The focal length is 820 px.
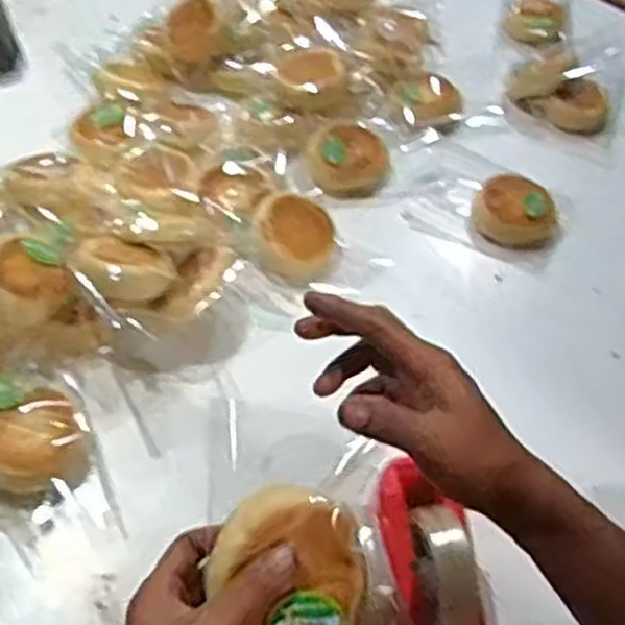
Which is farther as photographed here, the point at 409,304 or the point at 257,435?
the point at 409,304

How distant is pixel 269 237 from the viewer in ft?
2.81

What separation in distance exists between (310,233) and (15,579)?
0.42 m

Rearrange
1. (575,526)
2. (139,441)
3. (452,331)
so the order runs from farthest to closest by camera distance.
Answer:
(452,331) → (139,441) → (575,526)

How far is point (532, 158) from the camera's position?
985 millimetres

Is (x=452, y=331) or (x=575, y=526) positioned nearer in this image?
(x=575, y=526)

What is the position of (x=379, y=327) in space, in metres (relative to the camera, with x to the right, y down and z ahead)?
(0.039, 0.008, 0.462)

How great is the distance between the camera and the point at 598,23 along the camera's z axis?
1195 mm

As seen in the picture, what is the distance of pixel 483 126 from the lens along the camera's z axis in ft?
3.36

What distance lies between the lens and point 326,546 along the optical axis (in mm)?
456

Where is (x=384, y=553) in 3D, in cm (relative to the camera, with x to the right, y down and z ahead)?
(5.4, 17.4, 60.9)

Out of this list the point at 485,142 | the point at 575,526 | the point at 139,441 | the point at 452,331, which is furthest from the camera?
the point at 485,142

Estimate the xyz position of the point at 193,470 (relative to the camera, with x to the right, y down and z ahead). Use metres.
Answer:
(-0.101, 0.136, 0.737)

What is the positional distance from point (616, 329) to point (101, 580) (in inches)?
21.69

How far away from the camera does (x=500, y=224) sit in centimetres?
91.4

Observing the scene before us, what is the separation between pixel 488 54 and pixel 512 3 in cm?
10.2

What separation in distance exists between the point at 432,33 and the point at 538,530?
877 millimetres

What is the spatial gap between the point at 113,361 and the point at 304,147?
0.35m

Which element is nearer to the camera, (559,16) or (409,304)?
(409,304)

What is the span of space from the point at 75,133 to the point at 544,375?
60.6cm

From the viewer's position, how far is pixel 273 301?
2.806ft

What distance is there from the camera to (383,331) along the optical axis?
46.2cm

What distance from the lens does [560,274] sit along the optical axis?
89.3cm
